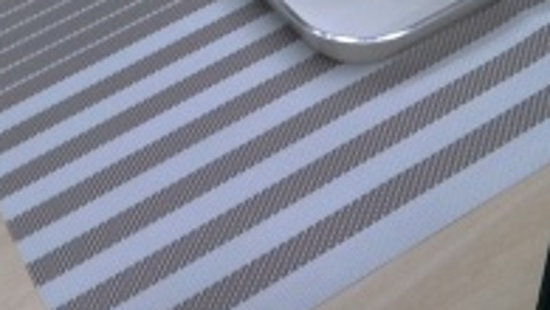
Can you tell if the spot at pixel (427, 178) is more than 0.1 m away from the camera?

yep

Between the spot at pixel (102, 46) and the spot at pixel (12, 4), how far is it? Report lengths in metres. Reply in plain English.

The distance separating the spot at pixel (12, 4) and the spot at pixel (102, 46) is roughly 0.065 m.

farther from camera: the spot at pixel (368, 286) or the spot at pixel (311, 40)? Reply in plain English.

Between the spot at pixel (368, 286) and the spot at pixel (311, 40), the one lying at greater depth is the spot at pixel (311, 40).

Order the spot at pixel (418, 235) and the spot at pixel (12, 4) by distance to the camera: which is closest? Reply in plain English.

Of the two, the spot at pixel (418, 235) and the spot at pixel (12, 4), the one nearest the camera is the spot at pixel (418, 235).

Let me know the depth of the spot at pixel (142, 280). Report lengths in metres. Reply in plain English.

The distance between the lens and the spot at pixel (142, 280) is 0.211 m.

